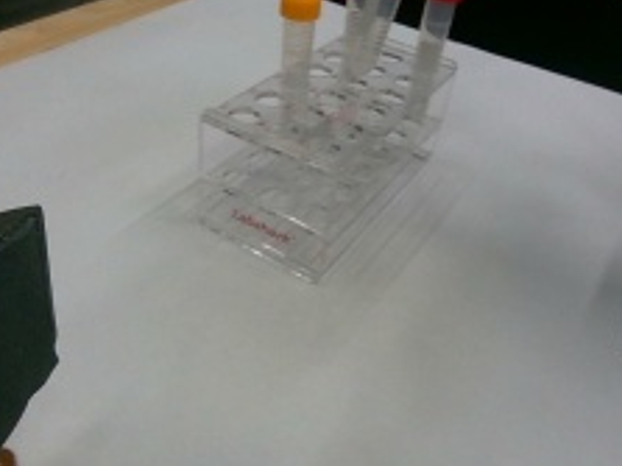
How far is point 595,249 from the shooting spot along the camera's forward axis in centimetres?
36.9

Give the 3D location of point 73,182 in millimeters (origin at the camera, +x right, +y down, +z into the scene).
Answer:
(-145, -31, 362)

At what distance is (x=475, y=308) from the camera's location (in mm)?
320

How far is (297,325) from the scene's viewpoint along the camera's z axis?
29.9cm

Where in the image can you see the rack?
(313, 174)

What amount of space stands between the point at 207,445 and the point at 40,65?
357 millimetres

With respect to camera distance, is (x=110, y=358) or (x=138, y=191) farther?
(x=138, y=191)

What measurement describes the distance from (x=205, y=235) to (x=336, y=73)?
0.403ft

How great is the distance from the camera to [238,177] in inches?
13.39

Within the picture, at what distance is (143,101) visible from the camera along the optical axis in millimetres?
444

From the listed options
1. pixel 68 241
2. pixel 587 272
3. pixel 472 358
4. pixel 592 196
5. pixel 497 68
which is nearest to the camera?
pixel 472 358

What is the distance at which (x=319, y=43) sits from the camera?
1.820 feet

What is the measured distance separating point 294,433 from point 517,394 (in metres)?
0.105

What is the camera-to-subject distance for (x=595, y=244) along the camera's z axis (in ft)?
1.225

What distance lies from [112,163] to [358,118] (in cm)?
16.4

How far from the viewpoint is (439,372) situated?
0.286 meters

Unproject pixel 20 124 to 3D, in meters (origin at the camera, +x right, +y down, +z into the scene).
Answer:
(-0.198, -0.074, 0.402)

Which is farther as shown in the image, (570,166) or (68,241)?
(570,166)
